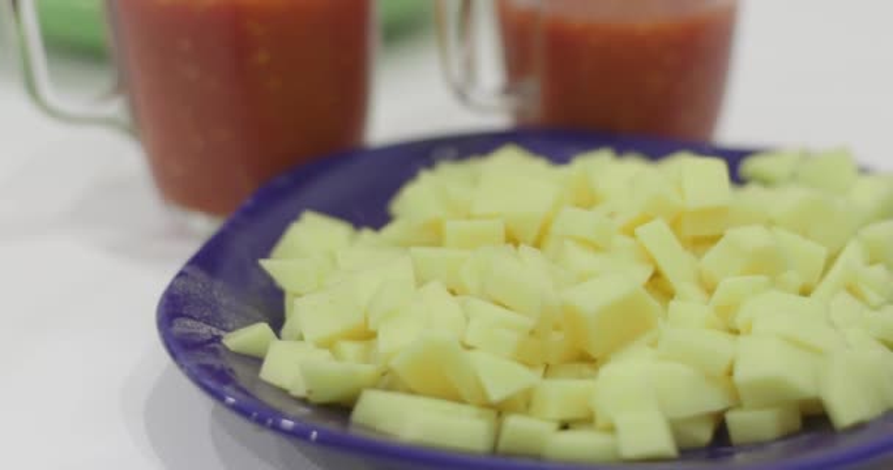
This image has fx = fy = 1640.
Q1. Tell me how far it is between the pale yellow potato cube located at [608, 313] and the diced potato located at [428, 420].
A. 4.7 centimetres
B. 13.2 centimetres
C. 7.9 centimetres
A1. A

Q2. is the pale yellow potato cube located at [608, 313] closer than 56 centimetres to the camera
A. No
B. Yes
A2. B

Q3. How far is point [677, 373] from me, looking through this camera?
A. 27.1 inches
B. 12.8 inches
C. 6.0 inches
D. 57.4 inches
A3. B

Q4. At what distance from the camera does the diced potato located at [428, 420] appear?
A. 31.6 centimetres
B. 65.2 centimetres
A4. A

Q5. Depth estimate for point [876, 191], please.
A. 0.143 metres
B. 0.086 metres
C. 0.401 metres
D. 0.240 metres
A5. C

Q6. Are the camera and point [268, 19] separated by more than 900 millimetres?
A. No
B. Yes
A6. A

